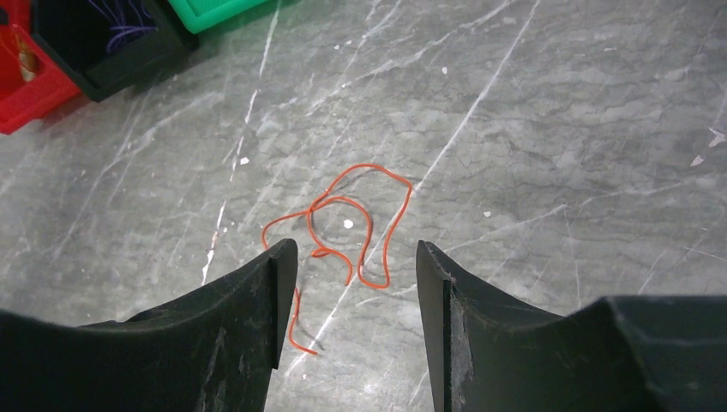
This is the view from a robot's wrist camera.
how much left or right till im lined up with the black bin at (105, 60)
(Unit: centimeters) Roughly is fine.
left: 23 centimeters
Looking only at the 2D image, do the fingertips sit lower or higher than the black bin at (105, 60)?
lower
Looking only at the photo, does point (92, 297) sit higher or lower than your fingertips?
lower
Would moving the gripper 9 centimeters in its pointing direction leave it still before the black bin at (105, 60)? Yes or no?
yes
